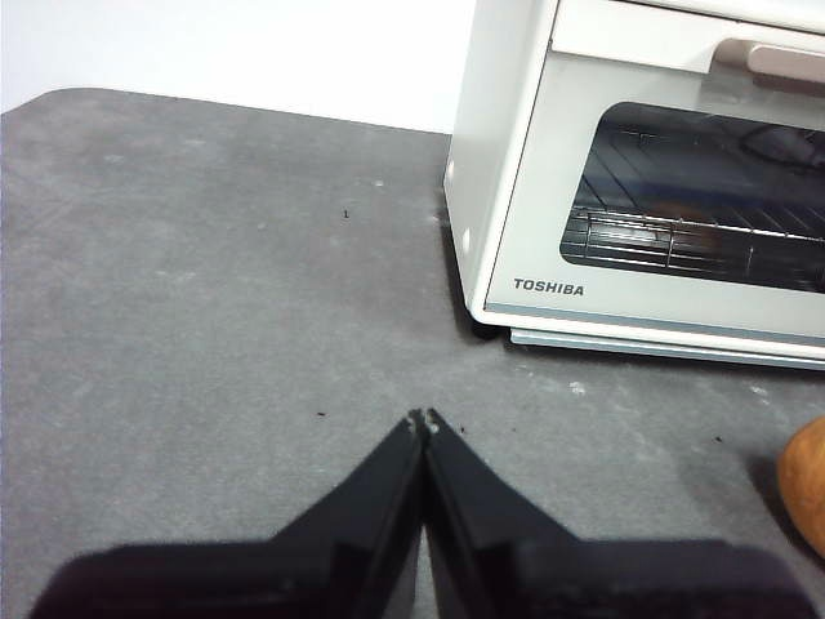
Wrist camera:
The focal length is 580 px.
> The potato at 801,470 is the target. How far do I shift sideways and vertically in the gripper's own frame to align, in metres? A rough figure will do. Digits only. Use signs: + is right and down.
+0.17, +0.09
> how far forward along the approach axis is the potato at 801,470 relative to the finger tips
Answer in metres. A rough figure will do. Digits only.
0.12
